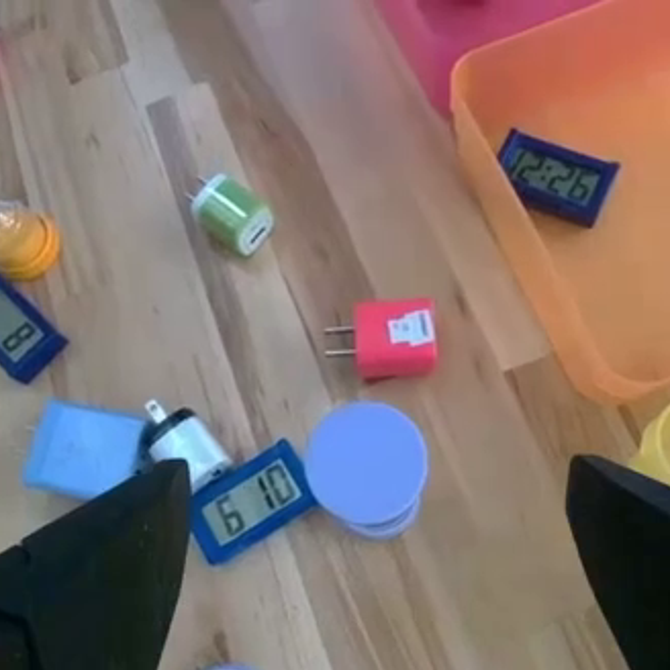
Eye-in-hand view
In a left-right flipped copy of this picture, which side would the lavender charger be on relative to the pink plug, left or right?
right
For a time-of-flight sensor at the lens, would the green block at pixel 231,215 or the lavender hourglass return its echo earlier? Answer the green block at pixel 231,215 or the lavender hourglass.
the lavender hourglass
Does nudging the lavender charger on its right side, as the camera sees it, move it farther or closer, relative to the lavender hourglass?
farther
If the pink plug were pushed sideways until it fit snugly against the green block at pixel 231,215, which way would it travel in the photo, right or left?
left
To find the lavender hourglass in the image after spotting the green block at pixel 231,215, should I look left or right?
right
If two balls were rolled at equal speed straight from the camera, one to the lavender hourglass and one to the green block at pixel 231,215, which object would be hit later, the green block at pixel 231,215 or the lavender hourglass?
the green block
